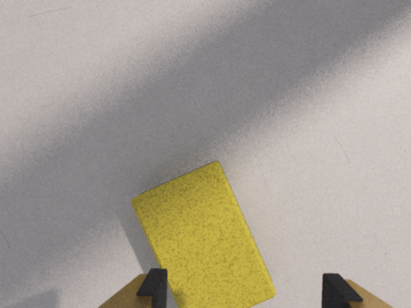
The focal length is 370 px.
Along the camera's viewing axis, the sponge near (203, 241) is 22.6 centimeters out.
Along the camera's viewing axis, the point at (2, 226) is 25.8 centimeters out.
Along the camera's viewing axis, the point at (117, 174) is 25.3 centimeters out.
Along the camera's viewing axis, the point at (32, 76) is 25.4 centimeters out.
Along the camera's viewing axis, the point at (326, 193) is 24.7 centimeters out.
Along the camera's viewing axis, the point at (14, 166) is 25.7 centimeters out.
